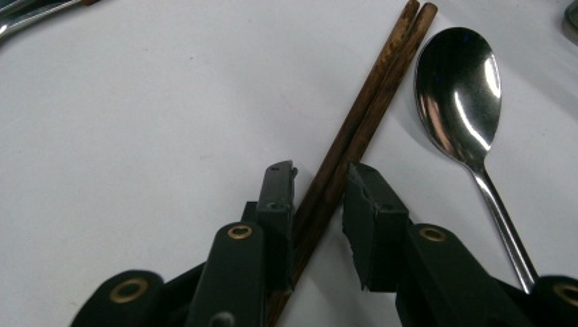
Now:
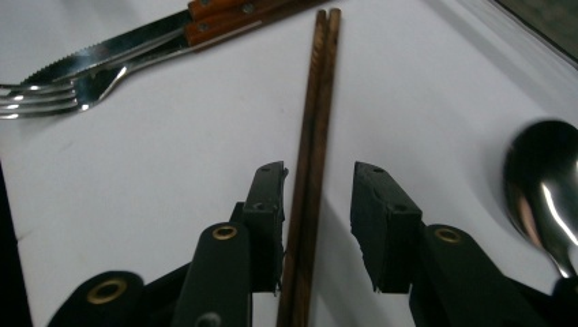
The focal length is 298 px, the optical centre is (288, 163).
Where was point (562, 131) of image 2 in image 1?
[469, 40]
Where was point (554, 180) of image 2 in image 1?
[465, 90]
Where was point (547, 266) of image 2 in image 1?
[465, 176]
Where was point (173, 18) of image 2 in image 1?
out of view
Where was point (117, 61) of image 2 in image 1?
out of view
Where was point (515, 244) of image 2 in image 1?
[436, 161]
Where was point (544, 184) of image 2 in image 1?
[457, 96]
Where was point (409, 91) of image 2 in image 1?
[324, 22]
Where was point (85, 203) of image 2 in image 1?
out of view
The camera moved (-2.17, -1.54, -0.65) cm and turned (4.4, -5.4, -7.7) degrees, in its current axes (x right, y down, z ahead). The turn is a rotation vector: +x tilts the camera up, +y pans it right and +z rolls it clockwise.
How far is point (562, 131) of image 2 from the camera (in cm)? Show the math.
Match in image 1: (469, 40)
Lens distortion: small
Corrected for the turn = (469, 40) rotated by (-4.4, 5.4, 7.7) degrees = (519, 87)
Shift in y = 87 - 131 = -44 px
Pixels from centre = 87 - 163 = -76 px
Depth = (focal length * move down - pixels from centre * move ahead) / shift = (298 * (-1.54) - (-76) * (-0.65)) / (-44) = (-458.92 - 49.4) / (-44) = -508.32 / (-44) = 11.6 cm
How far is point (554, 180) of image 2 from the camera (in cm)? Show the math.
Match in image 1: (465, 90)
Lens distortion: small
Corrected for the turn = (465, 90) rotated by (-4.4, 5.4, 7.7) degrees = (510, 137)
Shift in x = 510 - 554 = -44 px
Pixels from centre = 510 - 288 = 222 px
Depth = (focal length * move right - pixels from centre * move ahead) / shift = (298 * (-2.17) - 222 * (-0.65)) / (-44) = (-646.66 - (-144.3)) / (-44) = -502.36 / (-44) = 11.4 cm
